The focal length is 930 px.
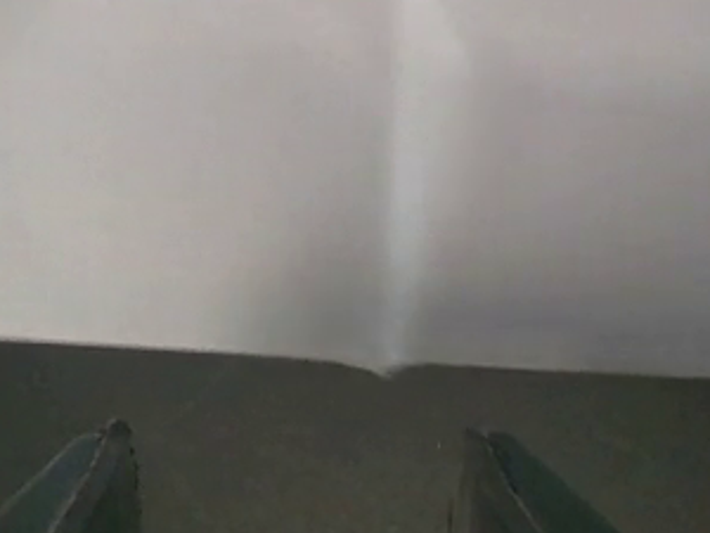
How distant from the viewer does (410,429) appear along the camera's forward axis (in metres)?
0.237

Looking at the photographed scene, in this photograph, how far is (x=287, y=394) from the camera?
0.255 m

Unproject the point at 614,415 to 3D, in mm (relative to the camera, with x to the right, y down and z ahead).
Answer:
(56, 32, 214)

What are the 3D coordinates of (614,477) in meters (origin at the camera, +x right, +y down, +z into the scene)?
(0.056, 0.045, 0.213)

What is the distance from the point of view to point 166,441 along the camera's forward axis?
0.273m

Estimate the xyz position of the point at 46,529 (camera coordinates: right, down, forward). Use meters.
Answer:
(-0.025, 0.021, 0.076)

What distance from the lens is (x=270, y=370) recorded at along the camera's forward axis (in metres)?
0.258

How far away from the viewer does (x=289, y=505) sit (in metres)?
0.251

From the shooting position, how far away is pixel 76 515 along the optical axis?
0.273 ft

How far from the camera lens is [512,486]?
0.088 meters

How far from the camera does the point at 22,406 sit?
303 millimetres

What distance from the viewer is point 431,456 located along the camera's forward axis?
0.233m
